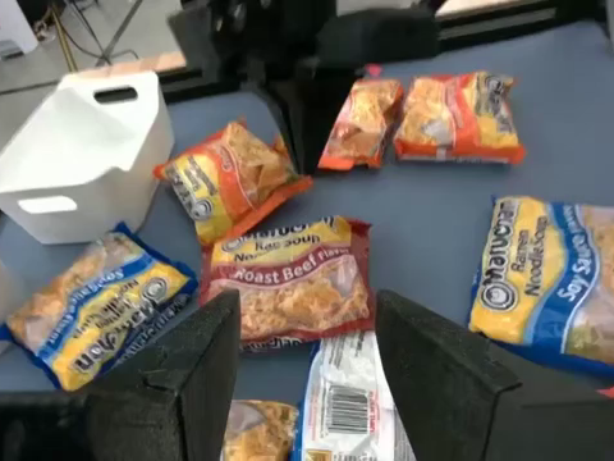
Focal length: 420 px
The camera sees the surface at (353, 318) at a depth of 26.6 cm.
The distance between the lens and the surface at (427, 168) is 41.0 cm.
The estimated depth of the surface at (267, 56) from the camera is 27.2 cm.
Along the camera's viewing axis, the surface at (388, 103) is 45.6 cm out.
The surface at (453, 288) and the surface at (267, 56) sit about 21.2 cm from each other.
